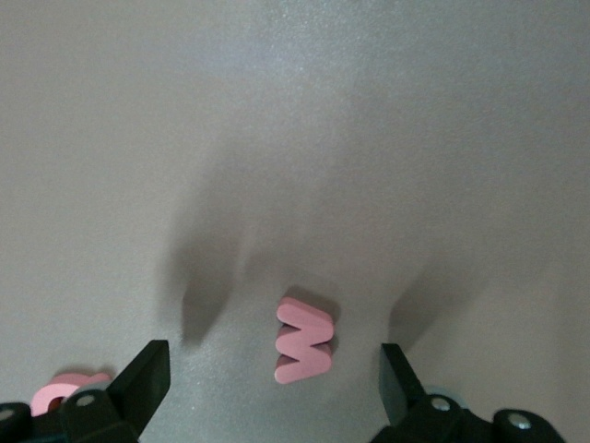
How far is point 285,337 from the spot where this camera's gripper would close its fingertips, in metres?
0.024

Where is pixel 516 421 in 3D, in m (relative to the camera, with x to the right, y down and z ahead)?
(0.059, 0.052, 0.095)

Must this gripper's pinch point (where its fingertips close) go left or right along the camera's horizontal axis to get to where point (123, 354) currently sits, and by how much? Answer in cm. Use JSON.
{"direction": "left", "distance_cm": 6.9}

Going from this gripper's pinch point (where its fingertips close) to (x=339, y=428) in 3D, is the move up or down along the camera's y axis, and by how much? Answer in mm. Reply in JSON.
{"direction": "down", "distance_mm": 30}

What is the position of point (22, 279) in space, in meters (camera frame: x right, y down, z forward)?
(-0.123, 0.024, 0.158)

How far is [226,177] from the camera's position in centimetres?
14.7

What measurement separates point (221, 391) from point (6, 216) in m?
0.122

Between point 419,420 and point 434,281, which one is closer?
point 419,420

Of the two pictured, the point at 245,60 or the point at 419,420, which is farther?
the point at 245,60

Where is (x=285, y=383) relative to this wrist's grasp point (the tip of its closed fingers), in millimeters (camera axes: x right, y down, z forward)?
(5, 5, -13)

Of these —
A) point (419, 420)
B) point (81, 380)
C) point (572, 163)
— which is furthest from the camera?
point (81, 380)

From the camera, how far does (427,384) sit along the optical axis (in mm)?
155

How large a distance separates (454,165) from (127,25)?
0.466 feet

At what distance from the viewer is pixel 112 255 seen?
15.5cm

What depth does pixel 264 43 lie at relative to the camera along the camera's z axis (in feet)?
0.458

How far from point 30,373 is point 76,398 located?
0.286ft

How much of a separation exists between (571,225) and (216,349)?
6.18 inches

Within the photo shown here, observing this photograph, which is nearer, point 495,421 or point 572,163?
point 495,421

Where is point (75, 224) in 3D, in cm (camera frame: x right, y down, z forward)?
(-9.6, 0.0, 15.4)

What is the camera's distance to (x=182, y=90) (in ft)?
0.471

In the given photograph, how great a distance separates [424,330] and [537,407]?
0.061m

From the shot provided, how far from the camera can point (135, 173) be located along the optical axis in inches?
5.87

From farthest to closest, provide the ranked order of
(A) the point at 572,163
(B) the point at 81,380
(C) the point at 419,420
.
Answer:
(B) the point at 81,380, (A) the point at 572,163, (C) the point at 419,420

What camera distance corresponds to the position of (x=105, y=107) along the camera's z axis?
0.479 ft

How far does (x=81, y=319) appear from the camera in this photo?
160 millimetres

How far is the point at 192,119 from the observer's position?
0.145m

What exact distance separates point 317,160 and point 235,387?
10.7 cm
